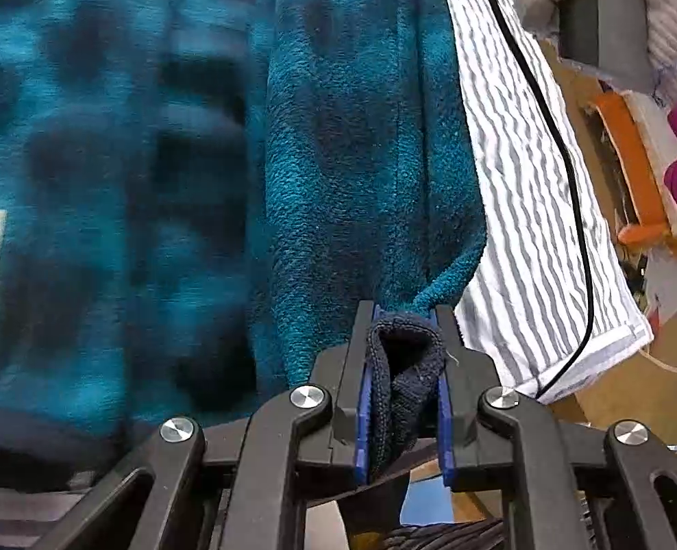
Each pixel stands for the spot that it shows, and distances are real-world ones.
Distance (the spot at (144, 105), the spot at (229, 238)): 2.2 inches.
deeper of the spot at (603, 342) and the spot at (144, 105): The spot at (603, 342).
line length the spot at (511, 411) to the spot at (566, 275): 12.7 inches.
the spot at (566, 275) depth: 13.6 inches.
